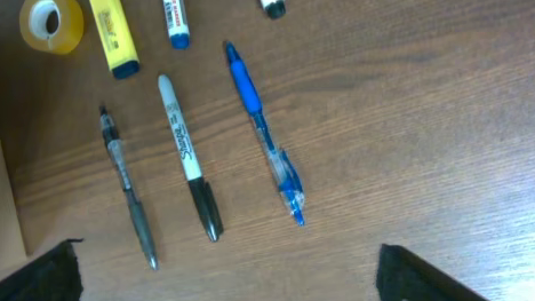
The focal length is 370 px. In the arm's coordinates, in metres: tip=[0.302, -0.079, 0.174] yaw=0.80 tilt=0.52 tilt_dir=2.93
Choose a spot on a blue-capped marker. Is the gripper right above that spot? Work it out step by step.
Blue-capped marker: pixel (287, 180)
Going straight down, the gripper lands at: (307, 177)
Error right in the image ~ -0.013 m
Error up in the image ~ -0.002 m
Image right, in the arm's axes = (cos(yaw), sin(yaw)) = (cos(0.80), sin(0.80)) = (0.697, 0.717)
Image up, in the arm's axes = (-sin(yaw), cos(yaw)) = (-0.717, 0.697)
Move = error right * image right + error up * image up = -0.013 * (0.697, 0.717) + (-0.002) * (-0.717, 0.697) = (-0.008, -0.011) m
Goal = tip + move = (0.302, -0.079) + (-0.008, -0.011) = (0.294, -0.090) m
Length of the move = sqrt((-0.008)**2 + (-0.011)**2) = 0.014 m
Lined up (within 0.02 m)? 0.014 < 0.02, so yes
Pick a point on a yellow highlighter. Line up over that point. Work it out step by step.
Yellow highlighter: pixel (122, 58)
Going straight down, the gripper lands at: (307, 177)
Error right in the image ~ -0.148 m
Error up in the image ~ 0.091 m
Image right, in the arm's axes = (cos(yaw), sin(yaw)) = (cos(0.80), sin(0.80)) = (0.697, 0.717)
Image up, in the arm's axes = (-sin(yaw), cos(yaw)) = (-0.717, 0.697)
Move = error right * image right + error up * image up = -0.148 * (0.697, 0.717) + 0.091 * (-0.717, 0.697) = (-0.168, -0.043) m
Goal = tip + move = (0.302, -0.079) + (-0.168, -0.043) = (0.134, -0.122) m
Length of the move = sqrt((-0.168)**2 + (-0.043)**2) = 0.173 m
Lined up to begin with (within 0.02 m)? 0.173 >= 0.02, so no
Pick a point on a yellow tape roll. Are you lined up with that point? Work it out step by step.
Yellow tape roll: pixel (50, 14)
Going straight down, the gripper lands at: (307, 177)
Error right in the image ~ -0.232 m
Error up in the image ~ 0.138 m
Image right, in the arm's axes = (cos(yaw), sin(yaw)) = (cos(0.80), sin(0.80)) = (0.697, 0.717)
Image up, in the arm's axes = (-sin(yaw), cos(yaw)) = (-0.717, 0.697)
Move = error right * image right + error up * image up = -0.232 * (0.697, 0.717) + 0.138 * (-0.717, 0.697) = (-0.261, -0.070) m
Goal = tip + move = (0.302, -0.079) + (-0.261, -0.070) = (0.041, -0.149) m
Length of the move = sqrt((-0.261)**2 + (-0.070)**2) = 0.270 m
Lined up (within 0.02 m)? 0.270 >= 0.02, so no
